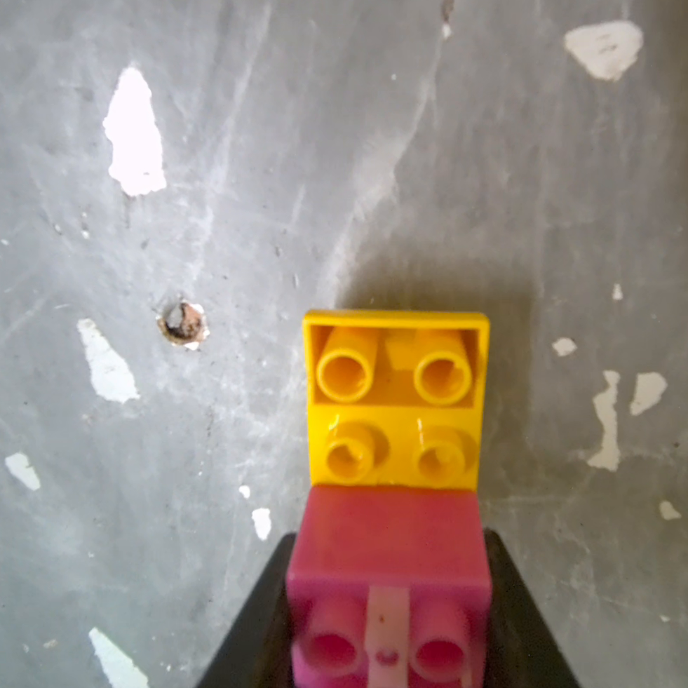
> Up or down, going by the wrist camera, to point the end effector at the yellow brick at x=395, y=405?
Up
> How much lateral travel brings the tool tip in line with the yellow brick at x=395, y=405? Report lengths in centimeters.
Right by 0.2 cm
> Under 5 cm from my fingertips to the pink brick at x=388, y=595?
Yes
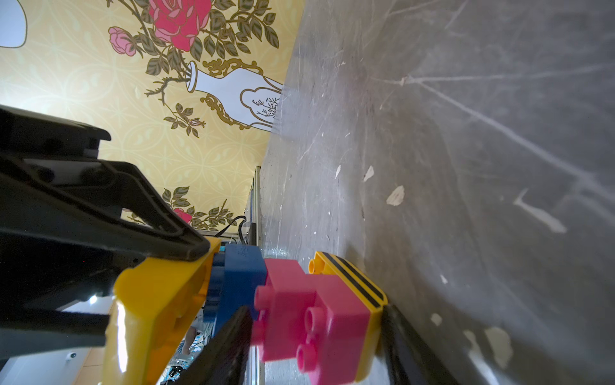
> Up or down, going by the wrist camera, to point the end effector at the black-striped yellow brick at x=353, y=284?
Up
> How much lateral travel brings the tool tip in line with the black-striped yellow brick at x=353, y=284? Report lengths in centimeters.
Right by 1.6 cm
